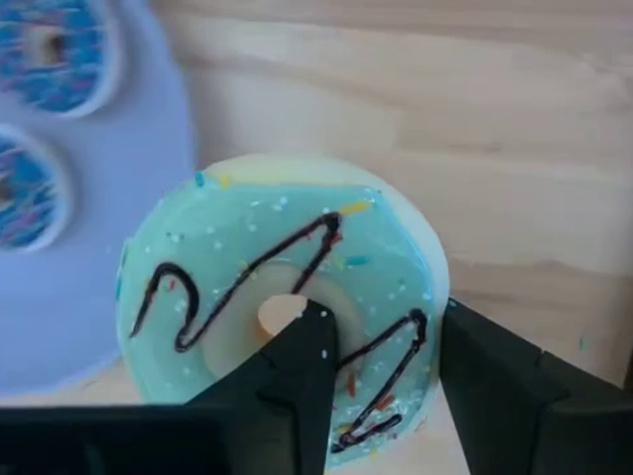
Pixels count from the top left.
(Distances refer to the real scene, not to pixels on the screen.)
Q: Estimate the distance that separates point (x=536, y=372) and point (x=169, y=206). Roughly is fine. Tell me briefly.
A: Just about 80 mm.
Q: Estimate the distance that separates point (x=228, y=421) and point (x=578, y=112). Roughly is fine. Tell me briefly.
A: Just about 174 mm.
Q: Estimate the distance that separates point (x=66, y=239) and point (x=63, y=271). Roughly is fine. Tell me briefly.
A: Just about 14 mm.
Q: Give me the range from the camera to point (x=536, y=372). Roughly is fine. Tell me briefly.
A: Around 64 mm.
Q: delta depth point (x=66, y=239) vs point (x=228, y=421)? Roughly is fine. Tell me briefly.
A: 148 mm farther.
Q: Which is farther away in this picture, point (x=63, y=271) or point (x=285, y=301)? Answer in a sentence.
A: Point (x=63, y=271) is deeper.
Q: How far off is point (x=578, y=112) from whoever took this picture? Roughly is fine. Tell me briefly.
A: 157 mm, roughly.
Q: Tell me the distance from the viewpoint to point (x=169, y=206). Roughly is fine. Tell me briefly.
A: About 98 mm.
